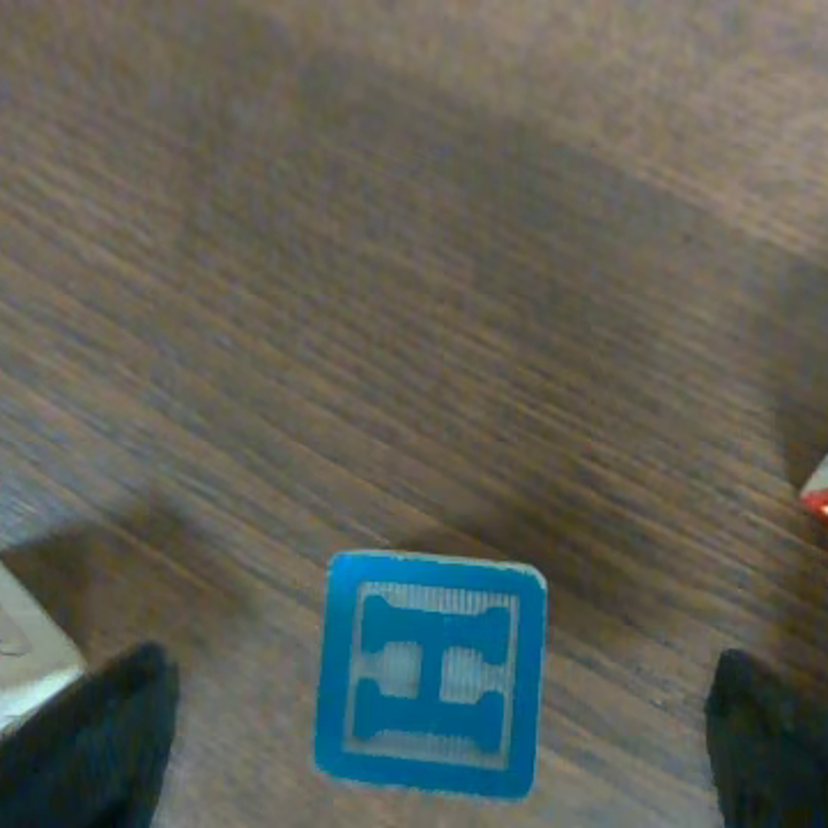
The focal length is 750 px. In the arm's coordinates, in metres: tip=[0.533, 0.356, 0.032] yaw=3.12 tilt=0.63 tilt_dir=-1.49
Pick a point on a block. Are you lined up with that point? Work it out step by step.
Block: pixel (435, 619)
Where the gripper would land if it went straight down: (438, 680)
Error right in the image ≈ 0.000 m
Error up in the image ≈ 0.008 m
Image right, in the arm's axes = (cos(yaw), sin(yaw)) = (cos(3.12), sin(3.12)) = (-1.000, 0.022)
Image up, in the arm's axes = (-sin(yaw), cos(yaw)) = (-0.022, -1.000)
Move = error right × image right + error up × image up = 0.000 × (-1.000, 0.022) + 0.008 × (-0.022, -1.000) = (0.000, -0.008) m
Target = tip + move = (0.533, 0.356) + (0.000, -0.008) = (0.533, 0.348) m
Length of the move = √(0.000² + (-0.008)²) = 0.008 m
Lined up (within 0.02 m)? 0.008 < 0.02, so yes
